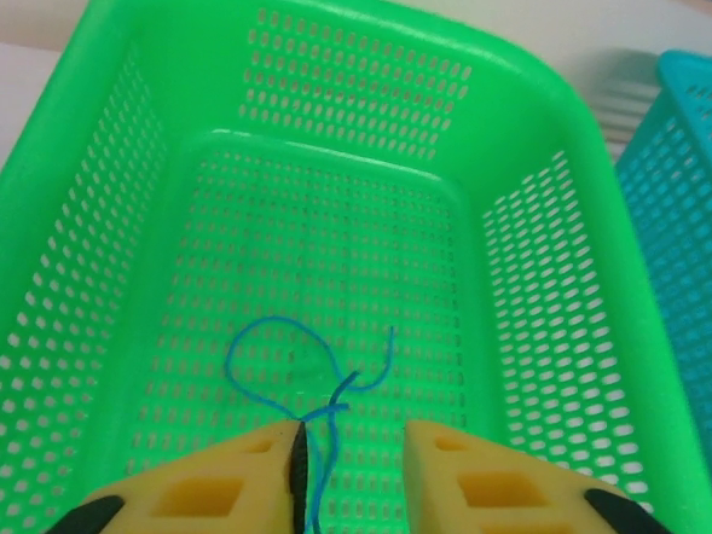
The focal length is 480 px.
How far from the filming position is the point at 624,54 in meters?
0.361

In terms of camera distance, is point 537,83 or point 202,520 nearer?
point 202,520

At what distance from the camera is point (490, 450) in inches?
3.03

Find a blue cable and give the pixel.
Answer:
[329,408]

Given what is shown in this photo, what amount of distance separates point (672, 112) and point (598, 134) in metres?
0.083

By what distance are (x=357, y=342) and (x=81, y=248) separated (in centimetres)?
14.4

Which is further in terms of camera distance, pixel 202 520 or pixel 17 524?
pixel 17 524

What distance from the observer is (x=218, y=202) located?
0.279 m

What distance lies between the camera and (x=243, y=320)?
0.250m

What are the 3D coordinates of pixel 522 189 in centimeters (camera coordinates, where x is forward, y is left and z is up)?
(28.9, -10.1, 4.7)

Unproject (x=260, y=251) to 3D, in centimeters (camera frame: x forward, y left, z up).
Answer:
(27.2, 5.5, 0.9)

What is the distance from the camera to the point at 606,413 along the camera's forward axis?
0.206 metres

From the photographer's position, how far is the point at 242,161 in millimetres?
298

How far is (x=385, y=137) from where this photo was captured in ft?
1.030

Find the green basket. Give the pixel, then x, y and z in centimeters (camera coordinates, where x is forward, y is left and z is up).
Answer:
[358, 81], at (28.6, -0.1, 11.2)

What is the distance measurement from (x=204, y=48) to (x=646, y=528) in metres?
0.274

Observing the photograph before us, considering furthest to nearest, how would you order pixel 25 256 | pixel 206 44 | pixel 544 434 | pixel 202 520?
1. pixel 206 44
2. pixel 544 434
3. pixel 25 256
4. pixel 202 520

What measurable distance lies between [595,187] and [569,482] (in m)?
0.216

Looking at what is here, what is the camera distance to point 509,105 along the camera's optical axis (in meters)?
0.288
